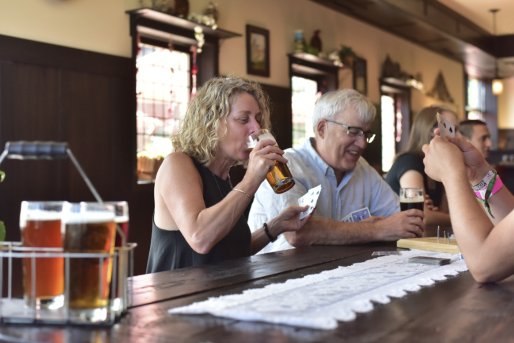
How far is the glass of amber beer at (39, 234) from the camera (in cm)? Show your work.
Opposite edges: (40, 201), (42, 308)
True span ~ 17.9 cm
Span in pixels = sqrt((42 - 40)**2 + (308 - 201)**2) = 107 px
Focal length ~ 520 px
Depth = focal length * true span / span in pixels = 520 * 17.9 / 107 = 87.0 cm
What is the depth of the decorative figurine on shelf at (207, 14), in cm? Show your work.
Opposite edges: (187, 16), (218, 16)
True span ~ 26.9 cm
Span in pixels = 218 - 187 = 31 px
Depth = focal length * true span / span in pixels = 520 * 26.9 / 31 = 451.2 cm
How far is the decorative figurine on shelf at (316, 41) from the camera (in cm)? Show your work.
Opposite edges: (316, 29), (319, 51)
True span ~ 27.1 cm
Span in pixels = sqrt((319 - 316)**2 + (51 - 29)**2) = 22 px
Depth = focal length * true span / span in pixels = 520 * 27.1 / 22 = 640.5 cm
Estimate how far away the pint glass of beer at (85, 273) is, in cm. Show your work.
Opposite edges: (88, 202), (88, 321)
True span ~ 19.1 cm
Span in pixels = 321 - 202 = 119 px
Depth = focal length * true span / span in pixels = 520 * 19.1 / 119 = 83.5 cm
